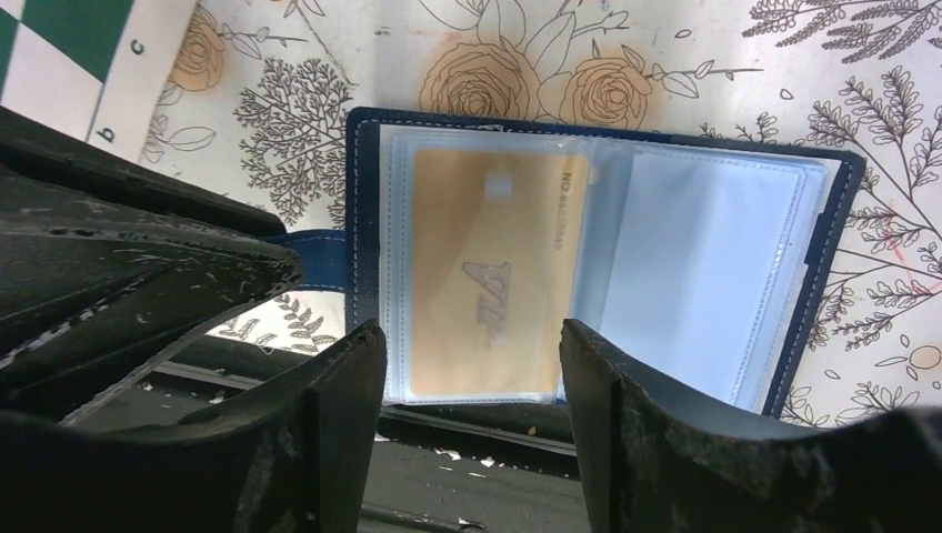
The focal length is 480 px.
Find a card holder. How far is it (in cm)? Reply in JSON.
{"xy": [528, 224], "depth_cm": 15.2}
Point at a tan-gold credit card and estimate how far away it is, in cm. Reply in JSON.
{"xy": [499, 200], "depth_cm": 14.9}
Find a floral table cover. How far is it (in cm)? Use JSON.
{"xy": [809, 72], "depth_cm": 14.0}
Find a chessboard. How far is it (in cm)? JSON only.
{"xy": [87, 49], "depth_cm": 17.4}
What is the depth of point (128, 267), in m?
0.107
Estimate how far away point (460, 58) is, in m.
0.155
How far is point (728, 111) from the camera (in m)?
0.147
